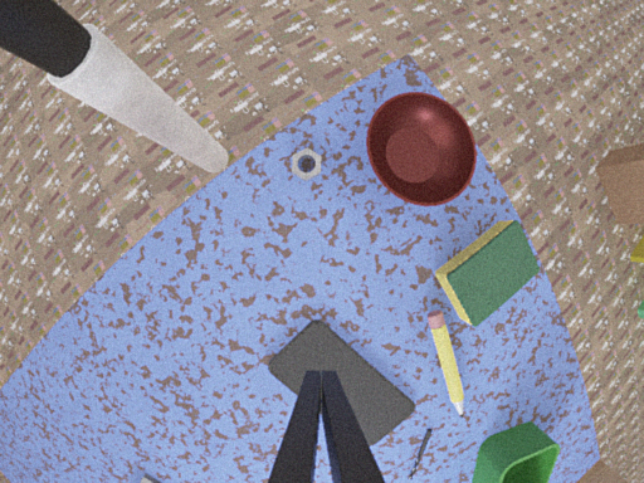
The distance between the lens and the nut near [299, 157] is 27.9 centimeters.
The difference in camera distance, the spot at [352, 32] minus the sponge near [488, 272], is 67.3 centimeters.
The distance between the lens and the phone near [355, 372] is 29.4 centimeters.
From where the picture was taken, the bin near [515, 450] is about 27.1 centimeters away.
